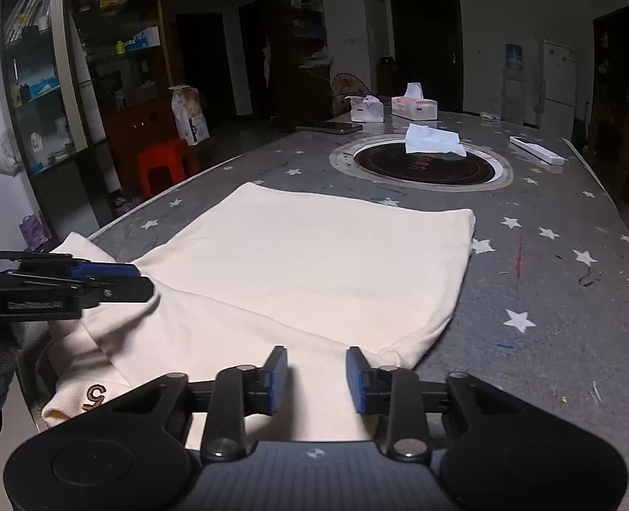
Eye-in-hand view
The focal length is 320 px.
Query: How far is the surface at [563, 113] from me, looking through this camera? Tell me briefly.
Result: 295.4 cm, roughly.
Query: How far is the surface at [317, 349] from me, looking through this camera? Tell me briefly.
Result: 17.5 cm, roughly.
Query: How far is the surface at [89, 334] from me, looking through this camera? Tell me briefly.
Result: 19.8 cm, roughly.
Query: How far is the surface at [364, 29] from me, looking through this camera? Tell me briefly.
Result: 341.3 cm, roughly.
